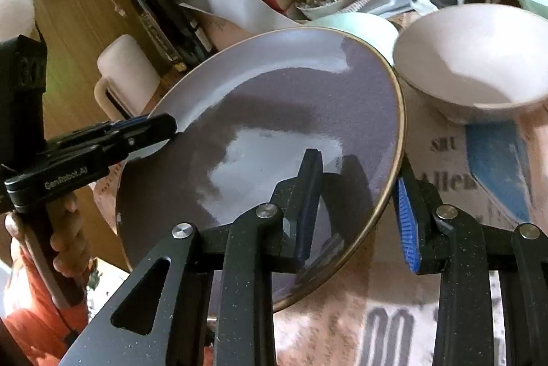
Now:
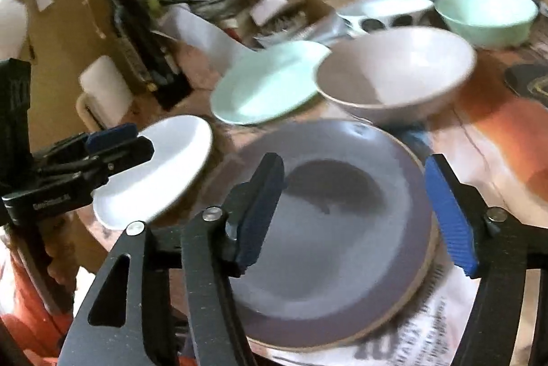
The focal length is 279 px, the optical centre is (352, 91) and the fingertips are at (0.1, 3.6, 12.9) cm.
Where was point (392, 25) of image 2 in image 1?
[465, 1]
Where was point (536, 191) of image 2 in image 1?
out of view
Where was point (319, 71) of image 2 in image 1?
[394, 54]
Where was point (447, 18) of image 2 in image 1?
out of view
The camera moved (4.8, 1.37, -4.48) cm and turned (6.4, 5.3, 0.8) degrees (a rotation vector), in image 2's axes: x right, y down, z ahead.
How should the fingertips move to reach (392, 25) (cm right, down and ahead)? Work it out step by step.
Same point in image 1: (465, 1)
Lens distortion: too large to triangulate
Estimated depth ≈ 34.9 cm
Right of the camera ≈ 5.1 cm
Down from the camera ≈ -8.4 cm
From the fingertips = (right, down, depth) − fingertips = (5.1, -8.4, 34.9) − (0.1, 3.6, 12.9) = (5.0, -12.0, 22.0) cm
Between the fingers? no
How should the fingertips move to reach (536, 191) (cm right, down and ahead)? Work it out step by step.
Same point in image 1: out of view, so can't triangulate
Estimated depth ≈ 15.9 cm
Right of the camera ≈ 13.3 cm
Down from the camera ≈ 7.2 cm
From the fingertips = (right, down, depth) − fingertips = (13.3, 7.2, 15.9) − (0.1, 3.6, 12.9) = (13.2, 3.6, 3.0) cm
Between the fingers? no
